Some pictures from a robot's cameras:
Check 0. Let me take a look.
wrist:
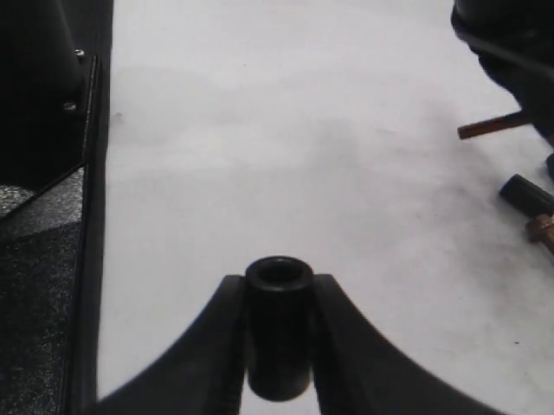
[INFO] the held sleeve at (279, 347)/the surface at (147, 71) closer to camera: The held sleeve at (279, 347).
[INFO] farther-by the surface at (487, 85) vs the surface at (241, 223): 11.9 centimeters.
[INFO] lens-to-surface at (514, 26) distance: 20.3 centimeters.
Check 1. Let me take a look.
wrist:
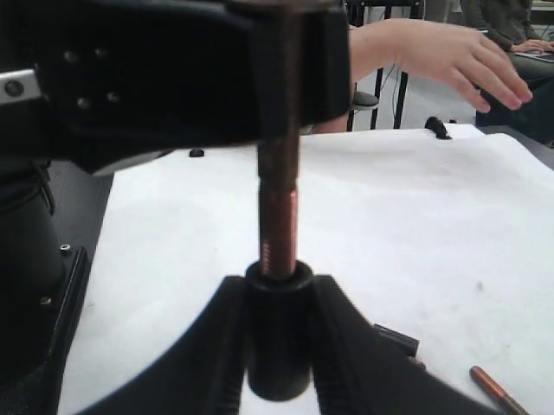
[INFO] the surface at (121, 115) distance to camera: 10.9 centimeters.
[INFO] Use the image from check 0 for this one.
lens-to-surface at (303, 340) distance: 11.0 centimeters.
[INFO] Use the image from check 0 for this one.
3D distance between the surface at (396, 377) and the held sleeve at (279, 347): 4.4 centimeters.
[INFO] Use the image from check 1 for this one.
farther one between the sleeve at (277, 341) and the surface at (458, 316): The surface at (458, 316).
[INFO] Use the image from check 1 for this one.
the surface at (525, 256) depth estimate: 42.7 centimeters.
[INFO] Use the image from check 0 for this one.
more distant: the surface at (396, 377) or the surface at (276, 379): The surface at (276, 379).
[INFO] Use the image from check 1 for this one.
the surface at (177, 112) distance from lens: 9.7 centimeters.
